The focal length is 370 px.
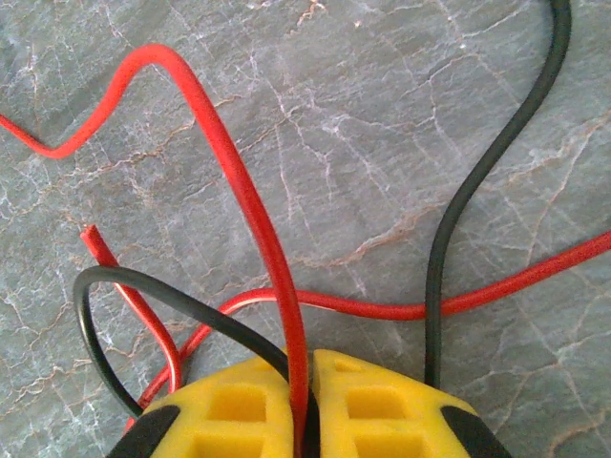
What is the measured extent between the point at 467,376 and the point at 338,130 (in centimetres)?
6.5

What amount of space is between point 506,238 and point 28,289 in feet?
0.501

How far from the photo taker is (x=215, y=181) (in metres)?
0.107

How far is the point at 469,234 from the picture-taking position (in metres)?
0.084

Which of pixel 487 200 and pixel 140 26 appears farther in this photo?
pixel 140 26

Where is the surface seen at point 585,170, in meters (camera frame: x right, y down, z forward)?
(0.057, -0.012, 0.077)

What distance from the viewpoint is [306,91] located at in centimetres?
9.9

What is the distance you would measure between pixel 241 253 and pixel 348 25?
67 mm

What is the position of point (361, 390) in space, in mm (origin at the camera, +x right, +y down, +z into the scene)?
(10, 31, 70)

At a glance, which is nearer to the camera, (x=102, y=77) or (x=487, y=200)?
(x=487, y=200)

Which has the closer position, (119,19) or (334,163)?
(334,163)

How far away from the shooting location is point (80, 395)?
12.0 centimetres

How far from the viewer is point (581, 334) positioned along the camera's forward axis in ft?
0.247

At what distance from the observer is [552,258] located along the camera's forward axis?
0.255 ft

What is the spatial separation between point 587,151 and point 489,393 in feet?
0.182

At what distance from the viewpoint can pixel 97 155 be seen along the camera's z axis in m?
0.123

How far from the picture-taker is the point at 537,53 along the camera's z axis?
8.1cm
